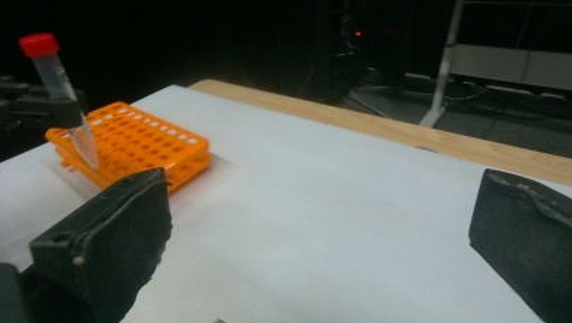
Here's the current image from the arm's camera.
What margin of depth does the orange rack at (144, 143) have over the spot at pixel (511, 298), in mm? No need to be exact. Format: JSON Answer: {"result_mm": 158}
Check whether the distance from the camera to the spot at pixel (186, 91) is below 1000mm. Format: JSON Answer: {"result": true}
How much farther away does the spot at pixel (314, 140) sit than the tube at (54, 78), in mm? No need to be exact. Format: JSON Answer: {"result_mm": 233}
